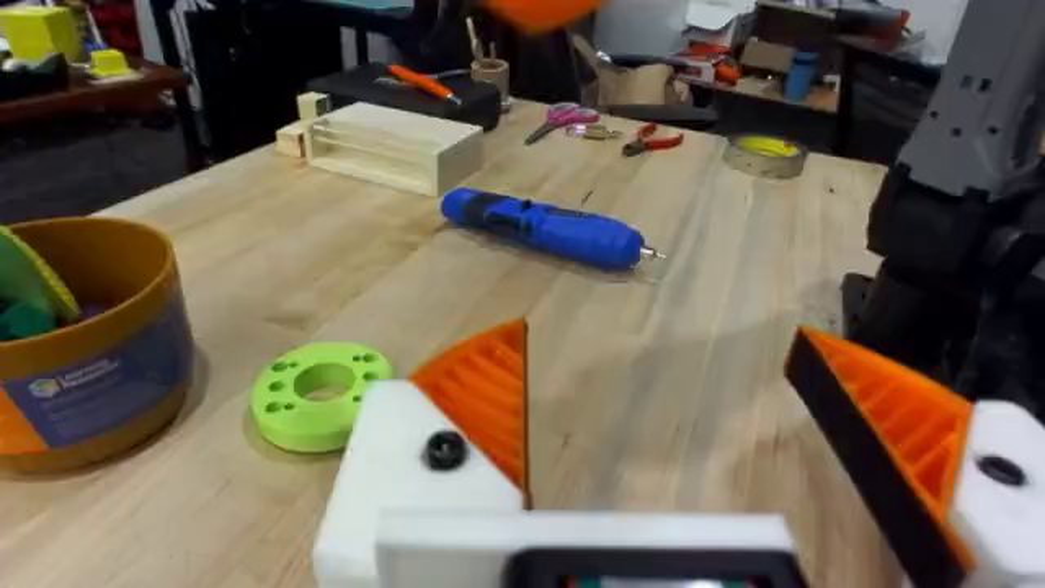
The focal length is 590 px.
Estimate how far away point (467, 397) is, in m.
0.16
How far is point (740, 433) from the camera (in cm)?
39.2
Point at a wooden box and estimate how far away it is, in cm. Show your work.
Location: (384, 146)
Endpoints: (305, 130), (479, 166)
Span in pixels = sqrt((479 - 305)**2 + (166 - 130)**2) = 178 px
Actual span ~ 21.4 cm
Distance = focal length * actual span / span in pixels = 590 * 21.4 / 178 = 70.9 cm
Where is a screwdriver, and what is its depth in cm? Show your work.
Location: (547, 229)
Endpoints: (440, 202), (662, 258)
Span in pixels = sqrt((662 - 440)**2 + (258 - 202)**2) = 229 px
Actual span ~ 22.7 cm
Distance = focal length * actual span / span in pixels = 590 * 22.7 / 229 = 58.5 cm
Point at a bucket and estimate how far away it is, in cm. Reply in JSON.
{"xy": [82, 360], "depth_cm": 29.5}
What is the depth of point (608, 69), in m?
1.58
